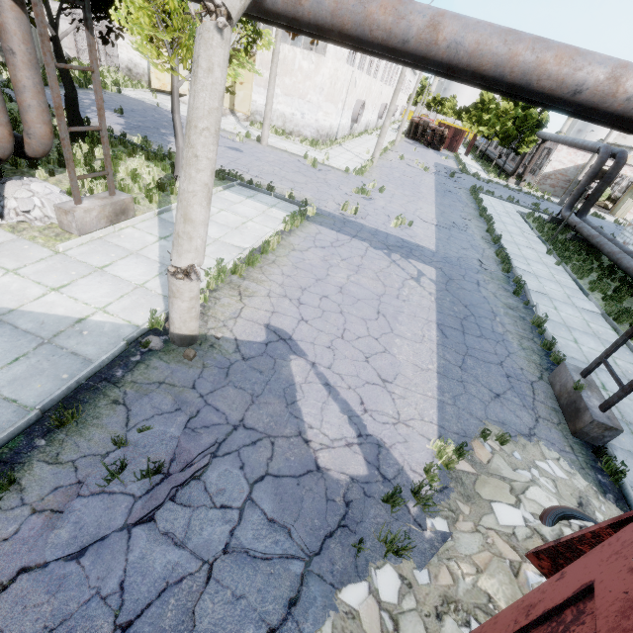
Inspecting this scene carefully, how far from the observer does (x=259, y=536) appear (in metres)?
3.71

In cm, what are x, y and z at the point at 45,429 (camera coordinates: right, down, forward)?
(-349, 146, 407)

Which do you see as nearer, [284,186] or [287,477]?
[287,477]

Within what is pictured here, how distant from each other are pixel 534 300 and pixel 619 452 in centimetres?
633

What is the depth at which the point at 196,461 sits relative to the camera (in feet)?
13.9

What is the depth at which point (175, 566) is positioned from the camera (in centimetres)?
335

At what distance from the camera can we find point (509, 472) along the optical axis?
521 cm

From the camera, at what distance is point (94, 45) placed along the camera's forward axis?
6.52 meters

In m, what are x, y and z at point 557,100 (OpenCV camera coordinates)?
(3.08, -2.76, 4.04)

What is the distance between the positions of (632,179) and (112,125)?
77575mm

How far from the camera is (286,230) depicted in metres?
10.7

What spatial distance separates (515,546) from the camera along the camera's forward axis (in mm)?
3801

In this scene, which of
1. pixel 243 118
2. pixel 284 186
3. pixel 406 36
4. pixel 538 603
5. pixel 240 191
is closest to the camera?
pixel 538 603

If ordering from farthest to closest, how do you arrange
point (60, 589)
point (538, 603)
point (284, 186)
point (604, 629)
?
point (284, 186)
point (60, 589)
point (538, 603)
point (604, 629)

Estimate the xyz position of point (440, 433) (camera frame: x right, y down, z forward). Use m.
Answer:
(2.20, 2.08, 5.61)

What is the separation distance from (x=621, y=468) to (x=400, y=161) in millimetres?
28327

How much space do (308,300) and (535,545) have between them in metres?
5.86

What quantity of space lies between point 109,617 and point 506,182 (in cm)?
4432

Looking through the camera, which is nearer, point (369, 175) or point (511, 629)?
point (511, 629)

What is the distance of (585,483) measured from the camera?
546 centimetres

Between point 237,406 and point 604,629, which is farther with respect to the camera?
point 237,406

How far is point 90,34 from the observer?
6379 millimetres

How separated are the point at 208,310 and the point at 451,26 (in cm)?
590
